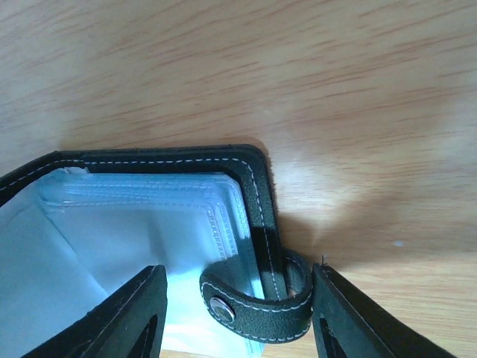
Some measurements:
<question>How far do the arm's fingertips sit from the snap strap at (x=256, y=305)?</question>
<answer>0.6 in</answer>
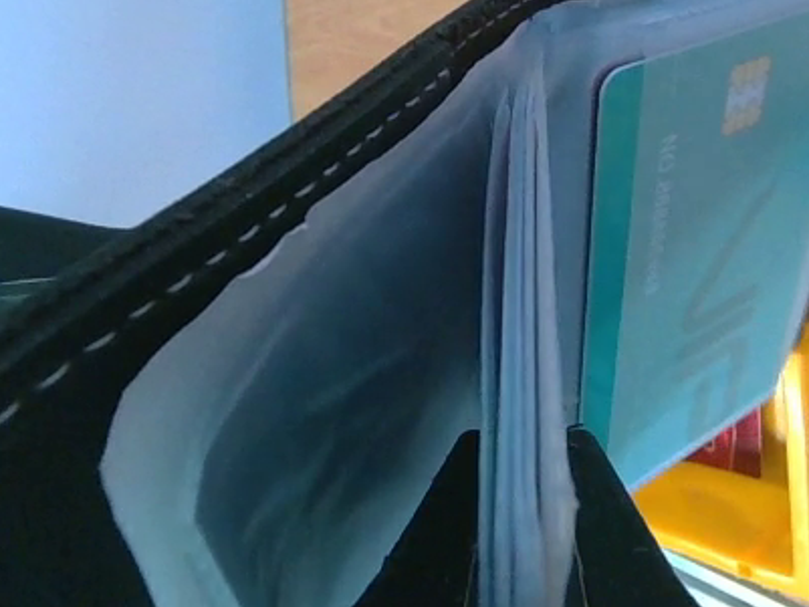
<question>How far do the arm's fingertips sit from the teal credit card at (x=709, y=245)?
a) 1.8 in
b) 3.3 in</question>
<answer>a)</answer>
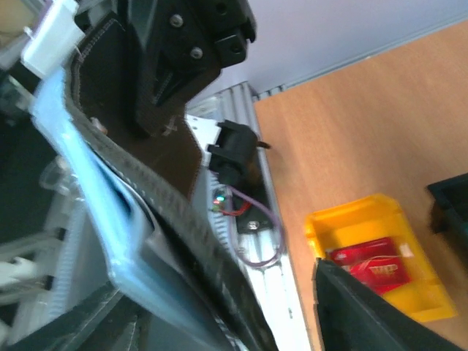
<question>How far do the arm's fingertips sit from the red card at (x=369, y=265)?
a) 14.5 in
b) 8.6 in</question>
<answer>a)</answer>
